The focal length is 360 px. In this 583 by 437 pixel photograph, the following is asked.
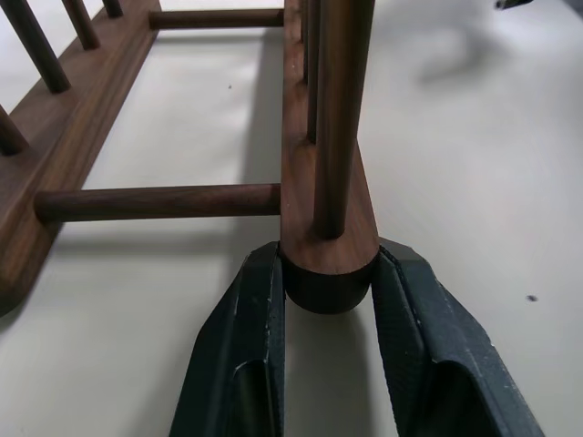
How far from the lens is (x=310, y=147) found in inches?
4.39

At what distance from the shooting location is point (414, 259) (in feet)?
0.261

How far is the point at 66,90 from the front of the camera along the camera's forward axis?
0.483 ft

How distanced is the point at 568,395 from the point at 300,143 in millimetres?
101

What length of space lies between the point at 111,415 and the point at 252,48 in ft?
0.616

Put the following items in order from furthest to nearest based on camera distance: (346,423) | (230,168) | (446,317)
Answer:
1. (230,168)
2. (346,423)
3. (446,317)

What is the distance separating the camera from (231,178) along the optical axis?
0.140 meters

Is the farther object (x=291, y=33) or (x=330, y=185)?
(x=291, y=33)

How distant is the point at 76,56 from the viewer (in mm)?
166

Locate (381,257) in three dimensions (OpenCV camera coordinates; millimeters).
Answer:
(21, 9, 85)

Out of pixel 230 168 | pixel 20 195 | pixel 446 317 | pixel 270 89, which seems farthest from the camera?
pixel 270 89

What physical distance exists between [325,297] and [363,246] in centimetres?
1.5

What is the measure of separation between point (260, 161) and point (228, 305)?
0.085 m

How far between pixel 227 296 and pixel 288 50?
0.401ft

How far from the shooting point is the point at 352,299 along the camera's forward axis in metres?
0.090

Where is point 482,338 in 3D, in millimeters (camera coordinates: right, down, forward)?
(33, 20, 62)

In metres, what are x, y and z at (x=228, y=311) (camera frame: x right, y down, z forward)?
(-0.012, 0.018, 0.070)

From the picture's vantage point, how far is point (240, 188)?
0.111 metres

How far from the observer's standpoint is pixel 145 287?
111 mm

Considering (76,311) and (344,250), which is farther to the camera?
(76,311)

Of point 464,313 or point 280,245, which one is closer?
point 464,313

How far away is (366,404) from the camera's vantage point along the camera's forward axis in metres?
0.090

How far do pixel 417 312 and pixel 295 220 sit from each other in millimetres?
38
